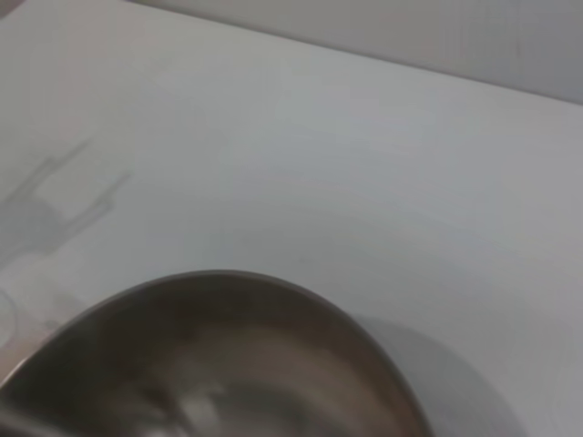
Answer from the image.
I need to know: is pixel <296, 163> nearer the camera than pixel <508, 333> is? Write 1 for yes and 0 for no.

0

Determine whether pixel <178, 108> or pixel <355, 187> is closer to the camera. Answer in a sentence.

Measured from the camera, the closer of pixel <178, 108> and pixel <355, 187> is pixel <355, 187>.

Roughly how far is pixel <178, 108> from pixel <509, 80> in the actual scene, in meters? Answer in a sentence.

Pixel <178, 108> and pixel <509, 80> are 0.251 m apart.

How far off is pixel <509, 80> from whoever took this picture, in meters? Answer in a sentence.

Measured from the camera, pixel <509, 80> is 0.393 m away.

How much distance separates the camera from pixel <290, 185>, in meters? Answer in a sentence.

From the lens, pixel <290, 185> is about 0.376 m away.

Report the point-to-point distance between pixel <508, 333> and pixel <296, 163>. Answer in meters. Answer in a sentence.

The estimated distance from pixel <296, 163> to pixel <508, 333> is 0.176 m.

